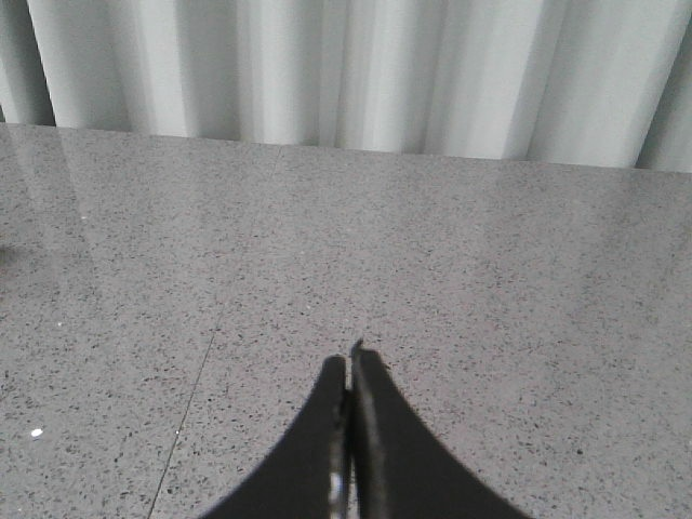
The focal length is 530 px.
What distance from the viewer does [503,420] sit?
1.103 ft

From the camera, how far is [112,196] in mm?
532

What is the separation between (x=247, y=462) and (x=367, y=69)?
47.6 centimetres

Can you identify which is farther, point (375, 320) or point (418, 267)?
point (418, 267)

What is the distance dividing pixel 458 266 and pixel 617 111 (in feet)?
1.099

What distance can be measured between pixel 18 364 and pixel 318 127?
0.442 meters

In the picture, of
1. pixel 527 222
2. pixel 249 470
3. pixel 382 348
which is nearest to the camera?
pixel 249 470

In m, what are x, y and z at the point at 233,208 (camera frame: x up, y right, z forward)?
(0.039, -0.109, 0.528)

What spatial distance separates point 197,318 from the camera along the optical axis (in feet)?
1.294

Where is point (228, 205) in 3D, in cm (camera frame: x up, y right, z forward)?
(4.1, -11.4, 53.2)

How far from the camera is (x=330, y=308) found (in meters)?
0.412

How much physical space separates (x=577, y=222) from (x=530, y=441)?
0.295m

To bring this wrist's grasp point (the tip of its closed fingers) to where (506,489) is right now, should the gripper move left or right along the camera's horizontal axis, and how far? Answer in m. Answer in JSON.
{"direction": "right", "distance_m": 0.088}

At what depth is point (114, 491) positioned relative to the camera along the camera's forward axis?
28.2cm

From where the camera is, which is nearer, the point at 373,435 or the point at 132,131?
the point at 373,435

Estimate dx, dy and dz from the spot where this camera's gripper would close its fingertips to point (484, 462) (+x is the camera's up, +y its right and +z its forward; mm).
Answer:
(-93, 80, 195)

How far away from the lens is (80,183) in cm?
55.0

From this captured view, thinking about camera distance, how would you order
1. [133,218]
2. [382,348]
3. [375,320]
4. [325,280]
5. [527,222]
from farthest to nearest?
[527,222] > [133,218] > [325,280] > [375,320] > [382,348]

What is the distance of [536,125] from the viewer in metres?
0.685

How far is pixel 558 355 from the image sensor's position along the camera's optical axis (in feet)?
1.268

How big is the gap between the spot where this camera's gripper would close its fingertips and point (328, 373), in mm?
17

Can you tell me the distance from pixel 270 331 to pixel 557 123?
48.7 cm

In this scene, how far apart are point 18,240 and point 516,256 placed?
438 mm

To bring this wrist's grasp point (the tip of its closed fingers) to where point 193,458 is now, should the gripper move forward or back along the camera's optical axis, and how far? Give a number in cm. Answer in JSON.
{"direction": "forward", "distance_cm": 18.4}

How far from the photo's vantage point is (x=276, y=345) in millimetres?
377

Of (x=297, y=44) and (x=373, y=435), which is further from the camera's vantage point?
(x=297, y=44)

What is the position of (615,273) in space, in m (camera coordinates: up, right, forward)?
(-0.023, 0.243, 0.478)
